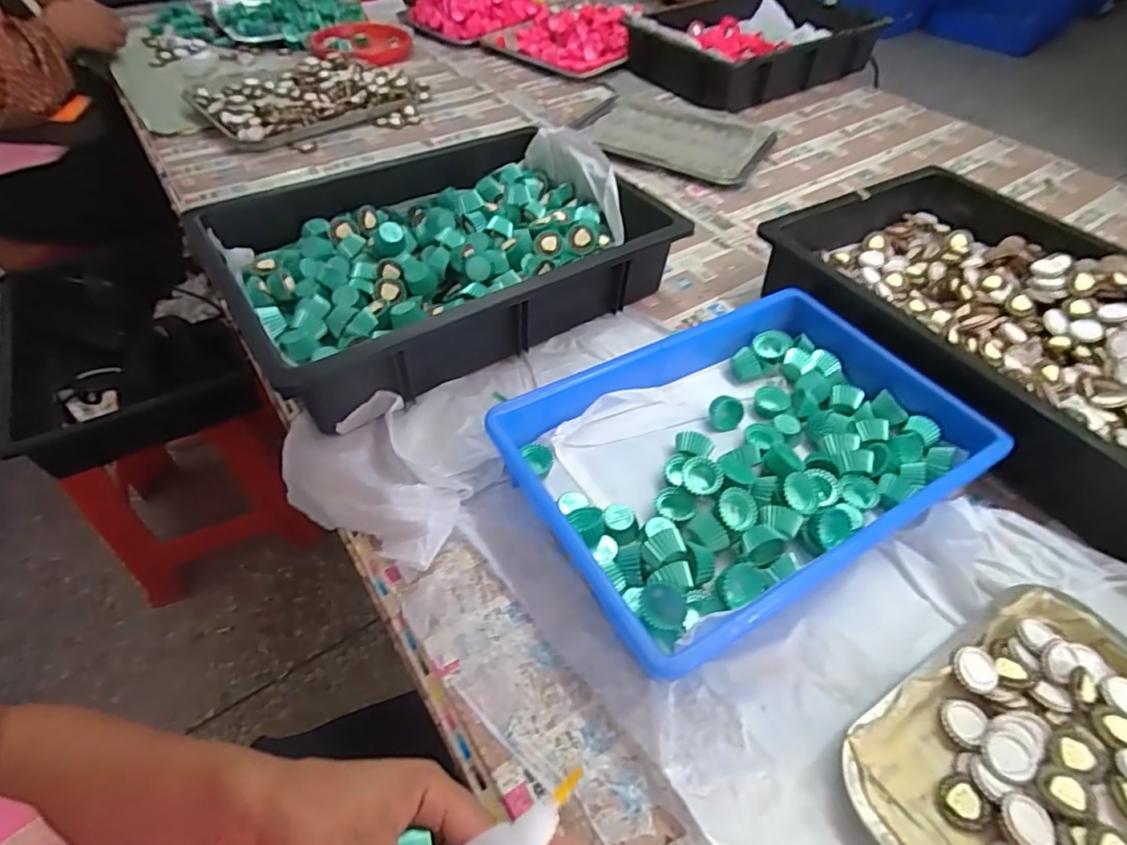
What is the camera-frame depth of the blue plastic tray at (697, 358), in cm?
48.0
